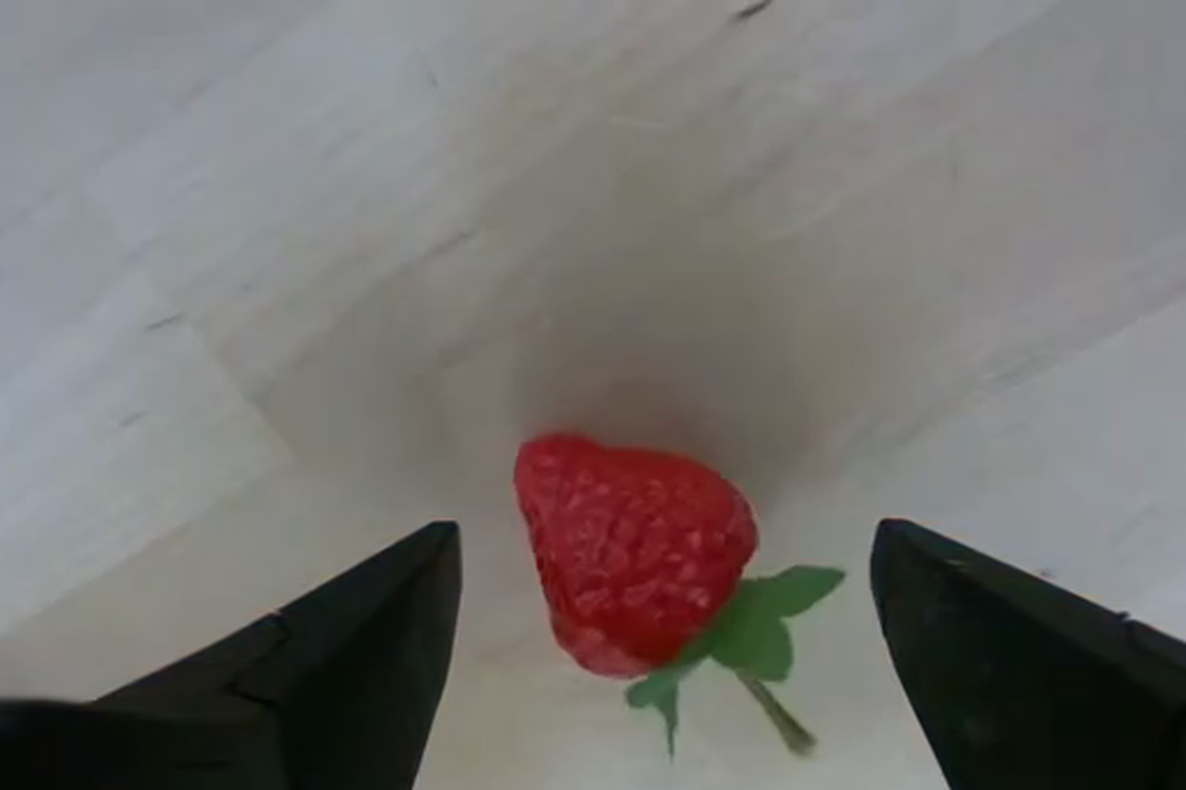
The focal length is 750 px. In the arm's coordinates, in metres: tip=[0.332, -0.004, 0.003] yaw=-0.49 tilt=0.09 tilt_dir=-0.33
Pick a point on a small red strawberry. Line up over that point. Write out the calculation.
Small red strawberry: pixel (629, 553)
Going straight down, the gripper lands at: (649, 551)
Gap right in the image ≈ -0.005 m
Gap up in the image ≈ 0.007 m
Image right, in the arm's axes = (cos(yaw), sin(yaw)) = (cos(-0.49), sin(-0.49)) = (0.882, -0.471)
Image up, in the arm's axes = (-sin(yaw), cos(yaw)) = (0.471, 0.882)
Move = gap right * image right + gap up * image up = -0.005 * (0.882, -0.471) + 0.007 * (0.471, 0.882) = (-0.001, 0.009) m
Goal = tip + move = (0.332, -0.004) + (-0.001, 0.009) = (0.331, 0.005) m
Length of the move = sqrt((-0.001)^2 + 0.009^2) = 0.009 m
Lined up to begin with (within 0.02 m)? 0.009 < 0.02, so yes
